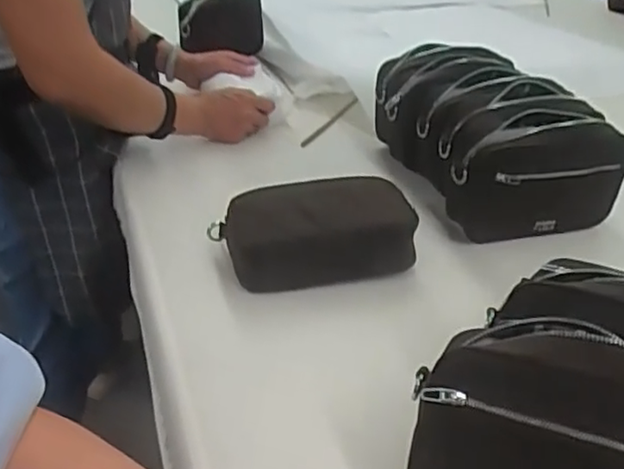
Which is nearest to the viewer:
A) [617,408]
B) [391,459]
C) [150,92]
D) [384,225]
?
[617,408]

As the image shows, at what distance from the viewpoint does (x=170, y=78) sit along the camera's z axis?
43.75 inches

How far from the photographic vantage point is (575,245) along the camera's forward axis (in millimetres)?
760

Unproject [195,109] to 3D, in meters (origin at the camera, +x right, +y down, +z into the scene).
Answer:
(-0.169, -0.180, 0.940)

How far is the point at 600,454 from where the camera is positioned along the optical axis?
36.4cm

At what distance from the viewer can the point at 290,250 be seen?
65.0cm

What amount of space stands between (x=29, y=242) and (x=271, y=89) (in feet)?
1.419

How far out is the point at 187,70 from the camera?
3.620 ft

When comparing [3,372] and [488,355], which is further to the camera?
[488,355]

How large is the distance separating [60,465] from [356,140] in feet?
2.439

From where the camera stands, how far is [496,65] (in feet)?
2.672

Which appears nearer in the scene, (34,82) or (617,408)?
(617,408)

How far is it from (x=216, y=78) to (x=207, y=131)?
183mm

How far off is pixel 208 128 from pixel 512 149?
0.457m

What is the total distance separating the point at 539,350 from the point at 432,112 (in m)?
0.457

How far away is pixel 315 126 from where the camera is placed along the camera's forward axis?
1.057 metres

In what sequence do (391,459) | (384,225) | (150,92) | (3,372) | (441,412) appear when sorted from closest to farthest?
1. (3,372)
2. (441,412)
3. (391,459)
4. (384,225)
5. (150,92)

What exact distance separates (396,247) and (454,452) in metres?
0.294

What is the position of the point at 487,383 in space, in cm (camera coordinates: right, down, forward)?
(10.4, 8.8, 38.7)

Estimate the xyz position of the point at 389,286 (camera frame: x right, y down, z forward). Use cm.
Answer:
(8.0, 5.4, 67.2)

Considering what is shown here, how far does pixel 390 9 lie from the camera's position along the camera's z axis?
183.6 cm

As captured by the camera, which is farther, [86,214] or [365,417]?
[86,214]

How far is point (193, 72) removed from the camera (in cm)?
110.1
